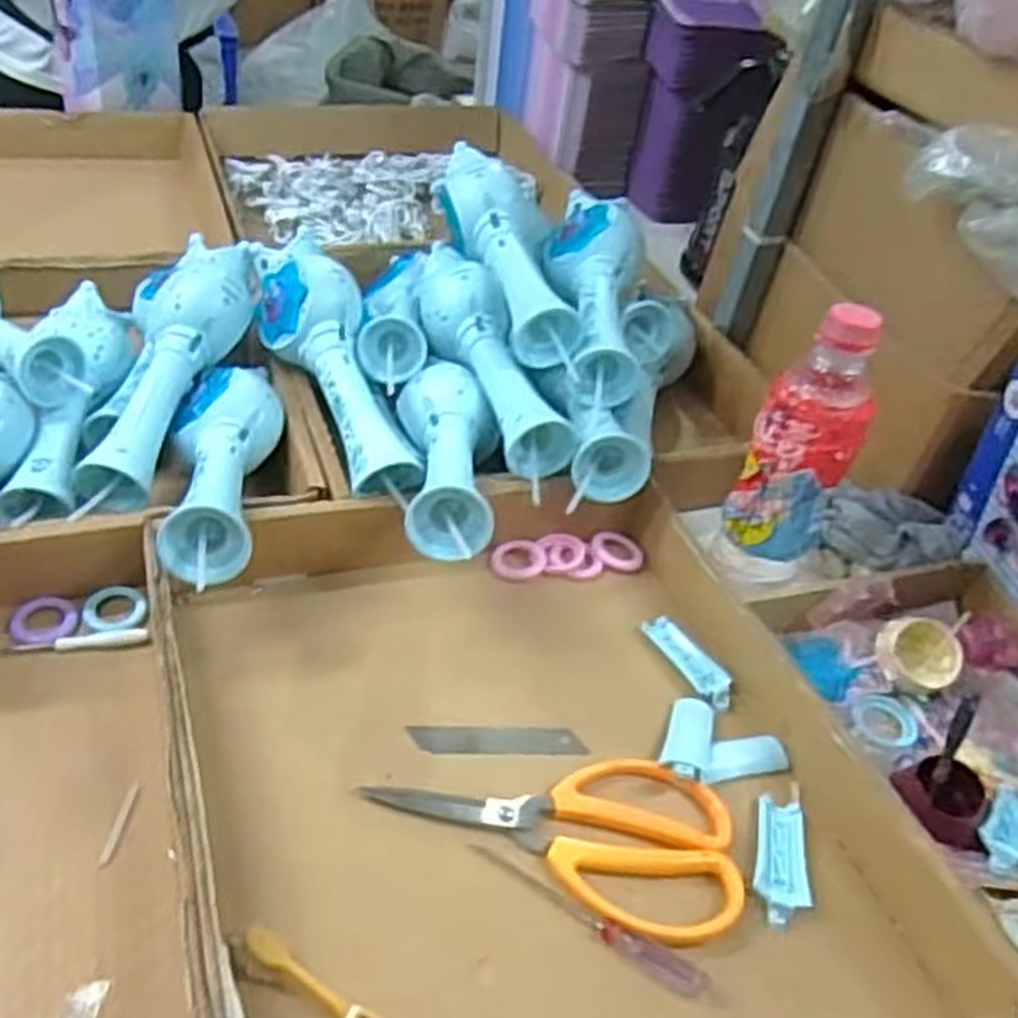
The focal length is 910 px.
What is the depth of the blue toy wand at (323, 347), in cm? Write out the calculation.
Edges: (303, 233), (402, 507)
Real size across the view ≈ 20.8 cm
Size in the image = √((402 - 303)² + (507 - 233)²) = 291 px
Distance = focal length · real size / size in the image = 910 · 20.8 / 291 = 65.0 cm
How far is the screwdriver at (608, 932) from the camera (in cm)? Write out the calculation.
Edges: (475, 843), (703, 994)
Real size across the view ≈ 13.1 cm
Size in the image = √((703 - 475)² + (994 - 843)²) = 273 px
Distance = focal length · real size / size in the image = 910 · 13.1 / 273 = 43.7 cm
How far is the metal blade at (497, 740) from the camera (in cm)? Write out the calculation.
Edges: (411, 740), (581, 741)
Real size across the view ≈ 9.7 cm
Size in the image = √((581 - 411)² + (741 - 740)²) = 170 px
Distance = focal length · real size / size in the image = 910 · 9.7 / 170 = 51.9 cm
